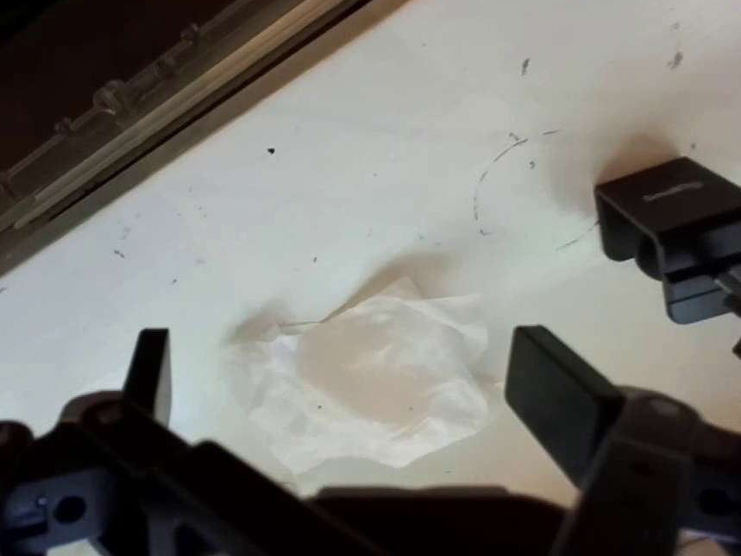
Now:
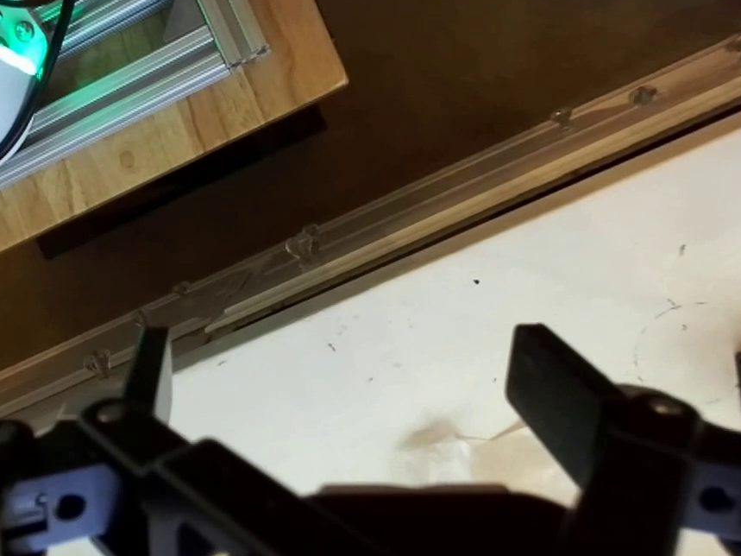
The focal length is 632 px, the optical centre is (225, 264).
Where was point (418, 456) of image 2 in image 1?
[239, 355]
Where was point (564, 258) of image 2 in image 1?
[376, 103]
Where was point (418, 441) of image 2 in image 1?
[242, 336]
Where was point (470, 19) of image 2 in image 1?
out of view
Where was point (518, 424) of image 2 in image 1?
[349, 301]
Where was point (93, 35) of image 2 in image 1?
out of view
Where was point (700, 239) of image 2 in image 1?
[548, 48]
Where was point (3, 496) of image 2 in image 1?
on the gripper
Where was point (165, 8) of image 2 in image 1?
out of view
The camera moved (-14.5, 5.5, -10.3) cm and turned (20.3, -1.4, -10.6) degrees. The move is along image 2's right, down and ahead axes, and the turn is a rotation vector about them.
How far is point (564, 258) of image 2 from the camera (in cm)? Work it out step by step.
Match in image 1: (376, 103)
Lens distortion: small
Without the rotation = (376, 103) rotated by (-20.3, 1.4, 10.6) degrees = (396, 361)
Parallax in x = 396 - 564 = -168 px
Pixels from centre = 396 - 225 = 171 px
Depth = (focal length · move right - pixels from centre · move ahead) / parallax = (632 · (-14.5) - 171 · (-10.3)) / (-168) = (-9164 - (-1761.3)) / (-168) = -7402.7 / (-168) = 44.1 cm
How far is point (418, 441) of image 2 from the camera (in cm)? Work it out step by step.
Match in image 1: (242, 336)
Lens distortion: small
Without the rotation = (242, 336) rotated by (-20.3, 1.4, 10.6) degrees = (223, 586)
Parallax in x = 223 - 418 = -195 px
Pixels from centre = 223 - 225 = -2 px
Depth = (focal length · move right - pixels from centre · move ahead) / parallax = (632 · (-14.5) - (-2) · (-10.3)) / (-195) = (-9164 - 20.6) / (-195) = -9184.6 / (-195) = 47.1 cm
